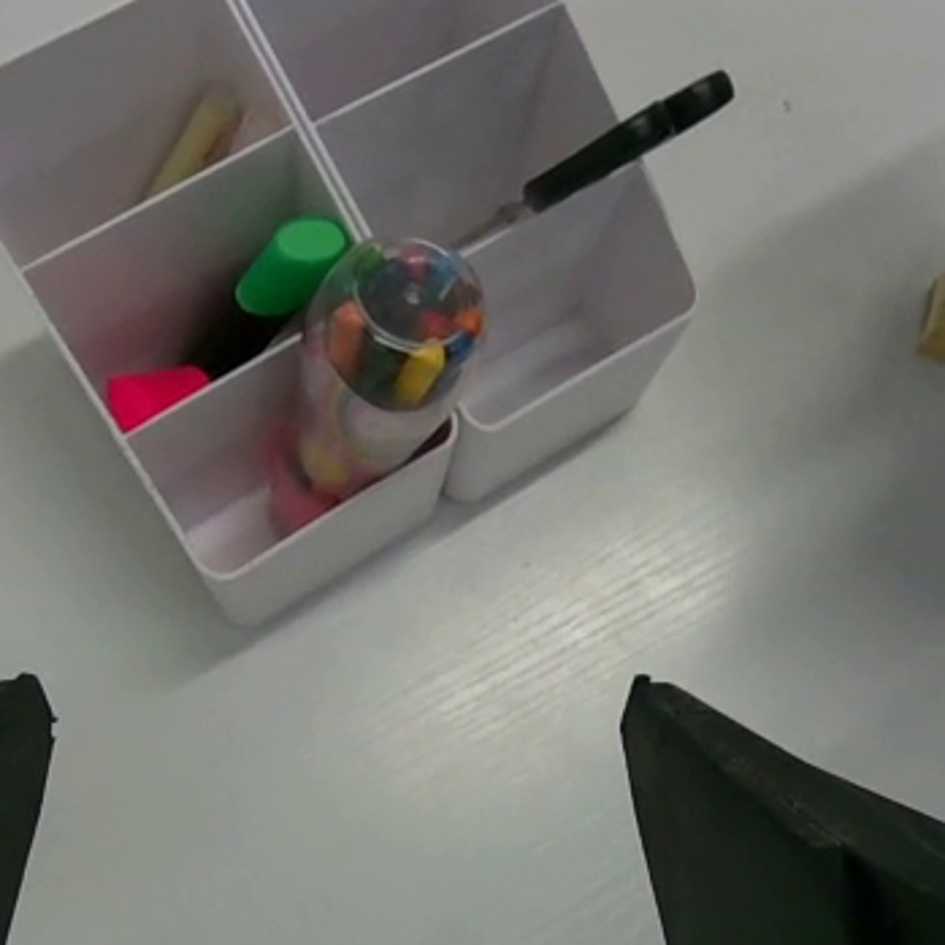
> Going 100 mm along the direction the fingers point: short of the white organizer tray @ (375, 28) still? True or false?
True
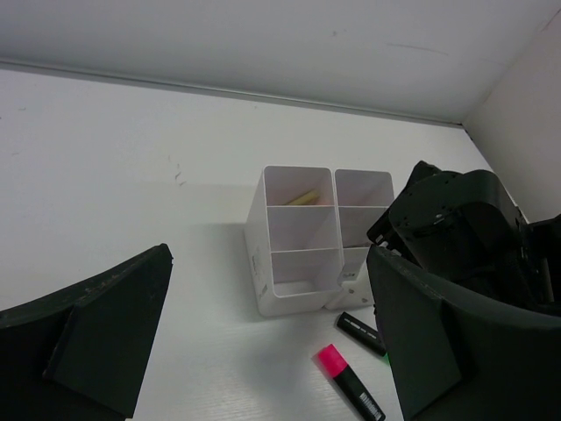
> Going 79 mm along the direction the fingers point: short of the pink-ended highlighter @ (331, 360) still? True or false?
False
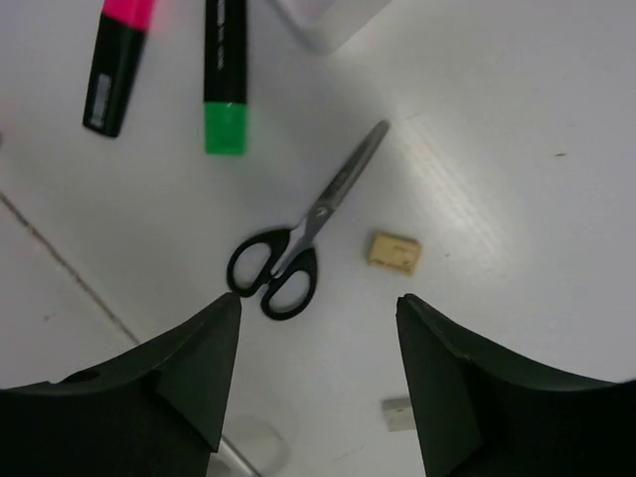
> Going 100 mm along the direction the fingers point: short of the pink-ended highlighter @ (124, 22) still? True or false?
True
